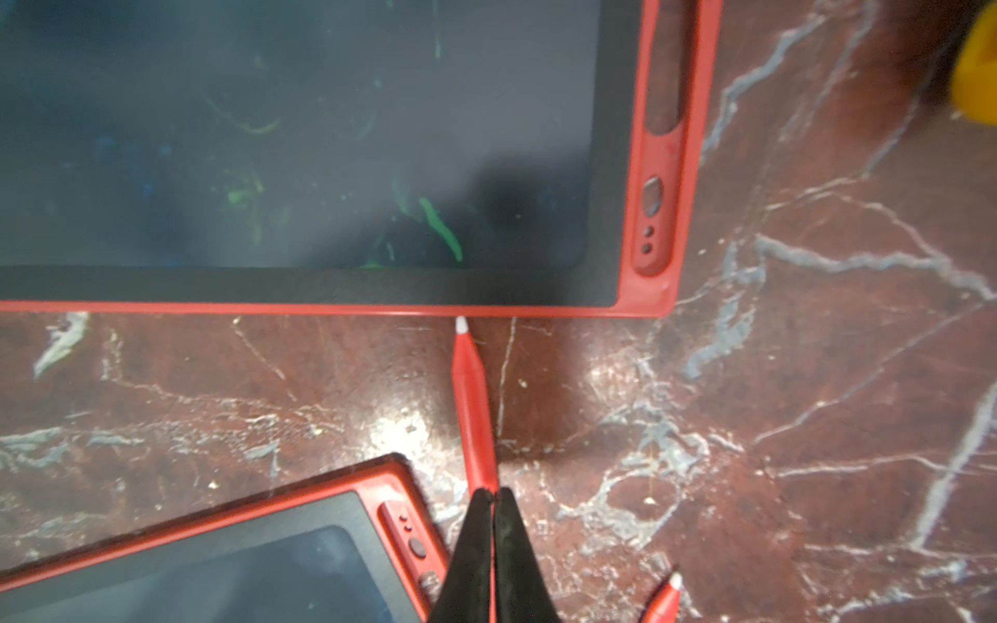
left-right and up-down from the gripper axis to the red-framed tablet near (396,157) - 2 cm to the left, then 8 cm up
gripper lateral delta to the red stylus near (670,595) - 6 cm to the right
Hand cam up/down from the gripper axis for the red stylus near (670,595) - down
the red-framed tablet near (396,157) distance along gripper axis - 3 cm
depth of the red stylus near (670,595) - 11 cm
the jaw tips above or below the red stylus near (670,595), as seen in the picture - above
